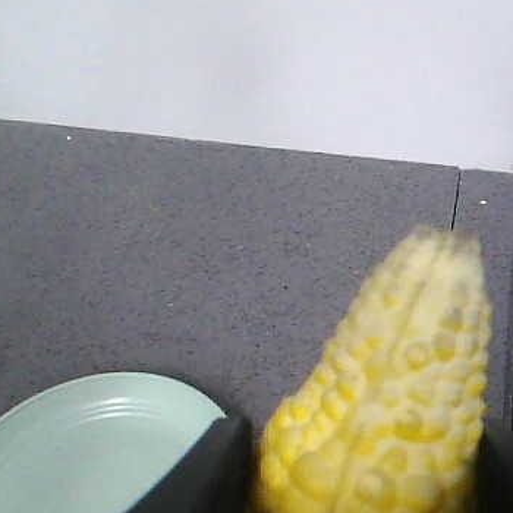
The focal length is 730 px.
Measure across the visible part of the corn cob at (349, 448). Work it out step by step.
Actual size ≈ 3.1 cm
Edge pixels: (263, 441), (472, 458)
Size in pixels = √((472 - 263)² + (458 - 441)²) = 210 px
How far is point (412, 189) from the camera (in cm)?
69.2
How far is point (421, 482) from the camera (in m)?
0.100
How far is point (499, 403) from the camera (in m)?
0.534
